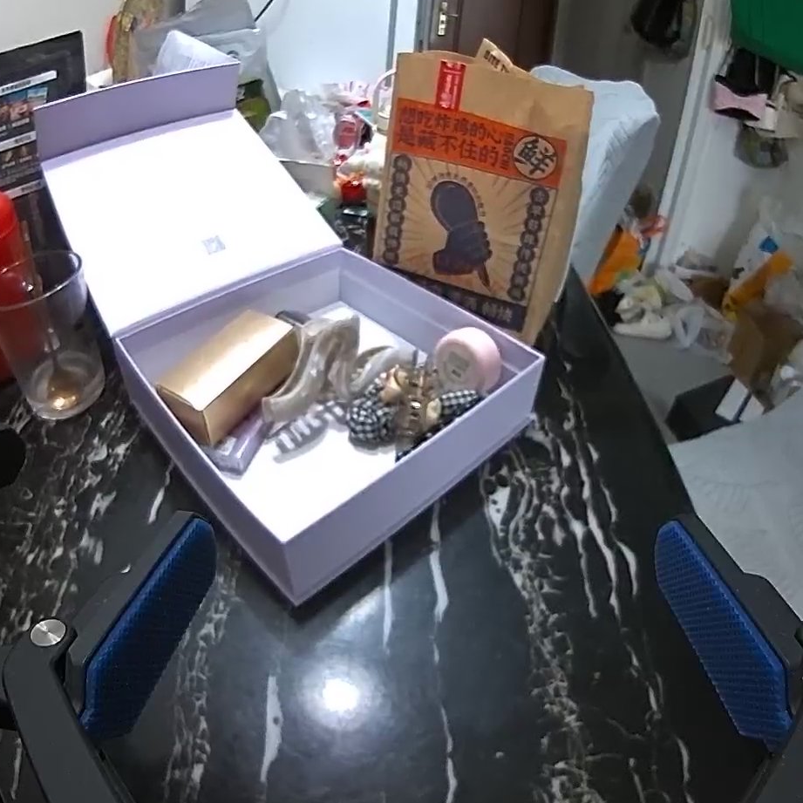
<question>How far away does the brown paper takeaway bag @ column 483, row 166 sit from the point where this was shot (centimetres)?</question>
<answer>39.0 cm or so.</answer>
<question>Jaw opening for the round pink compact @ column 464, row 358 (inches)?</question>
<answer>roughly 2.0 in</answer>
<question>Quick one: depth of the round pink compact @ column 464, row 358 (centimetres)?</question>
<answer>I'd say 38.9 cm.</answer>
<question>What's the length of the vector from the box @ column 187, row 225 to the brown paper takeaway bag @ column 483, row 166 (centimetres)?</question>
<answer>Close to 25.1 cm.</answer>
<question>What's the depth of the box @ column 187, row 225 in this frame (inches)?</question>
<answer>Close to 16.3 in.</answer>
